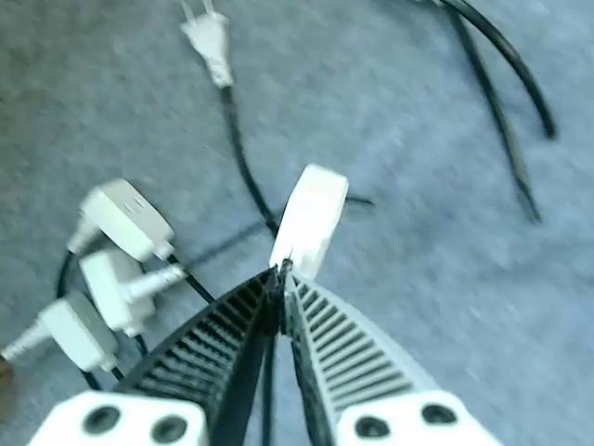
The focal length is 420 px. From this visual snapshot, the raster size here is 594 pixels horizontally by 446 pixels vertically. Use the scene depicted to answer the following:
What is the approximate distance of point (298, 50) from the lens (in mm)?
241

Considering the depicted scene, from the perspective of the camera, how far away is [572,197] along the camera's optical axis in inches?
8.79

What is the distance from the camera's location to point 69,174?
0.280 metres

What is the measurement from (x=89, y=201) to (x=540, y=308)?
0.264 meters

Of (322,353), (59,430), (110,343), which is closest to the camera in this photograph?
(59,430)

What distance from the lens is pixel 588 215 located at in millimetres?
223

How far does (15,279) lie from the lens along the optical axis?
0.985 feet

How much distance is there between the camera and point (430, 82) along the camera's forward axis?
229 millimetres

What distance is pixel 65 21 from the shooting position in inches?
10.46

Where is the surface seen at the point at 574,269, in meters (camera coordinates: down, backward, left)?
(0.025, -0.228, -0.151)

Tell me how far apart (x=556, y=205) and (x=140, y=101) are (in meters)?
0.249

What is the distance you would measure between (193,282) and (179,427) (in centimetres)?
20.3

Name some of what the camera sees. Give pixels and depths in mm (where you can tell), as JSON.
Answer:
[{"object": "white block", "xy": [310, 218]}, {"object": "loose two-prong plug", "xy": [208, 41], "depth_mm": 244}]

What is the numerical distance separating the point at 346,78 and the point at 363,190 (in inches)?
2.50

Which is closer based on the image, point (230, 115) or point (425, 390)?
point (425, 390)

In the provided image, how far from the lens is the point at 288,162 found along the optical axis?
250 millimetres

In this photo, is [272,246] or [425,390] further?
[272,246]

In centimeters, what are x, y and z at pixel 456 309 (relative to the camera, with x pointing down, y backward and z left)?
(5.0, -24.4, -9.3)
